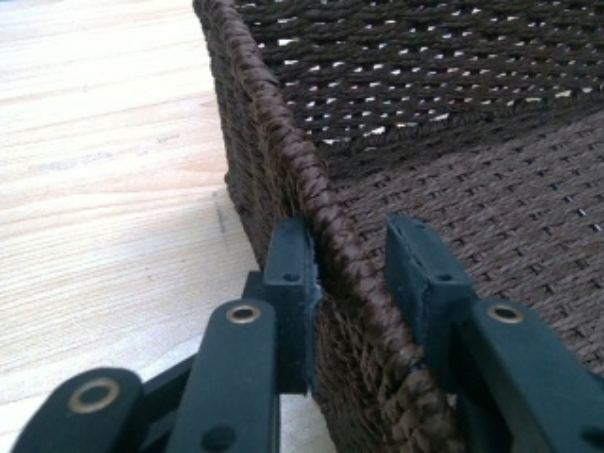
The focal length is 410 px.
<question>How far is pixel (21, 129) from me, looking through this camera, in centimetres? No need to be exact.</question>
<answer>Maybe 27 centimetres.</answer>
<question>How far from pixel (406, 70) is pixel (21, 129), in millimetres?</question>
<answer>Around 247 millimetres.</answer>
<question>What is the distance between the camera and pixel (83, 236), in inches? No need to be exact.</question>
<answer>The camera is 9 inches from pixel (83, 236).</answer>
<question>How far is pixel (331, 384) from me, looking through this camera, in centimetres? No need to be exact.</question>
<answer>Somewhere near 13 centimetres.</answer>
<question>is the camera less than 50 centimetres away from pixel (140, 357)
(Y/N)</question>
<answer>Y</answer>
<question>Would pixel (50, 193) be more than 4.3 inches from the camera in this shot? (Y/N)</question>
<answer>Y</answer>
